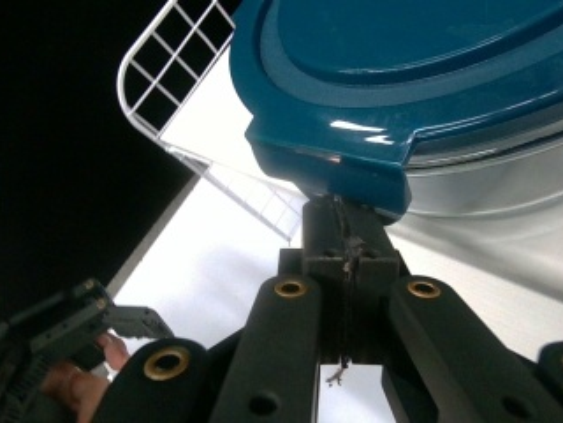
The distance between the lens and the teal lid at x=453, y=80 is 94 millimeters.
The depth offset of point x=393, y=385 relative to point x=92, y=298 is -174 millimeters.
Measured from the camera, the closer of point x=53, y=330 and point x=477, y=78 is point x=477, y=78.
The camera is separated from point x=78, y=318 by 239 millimeters.
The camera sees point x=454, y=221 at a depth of 323 millimeters.
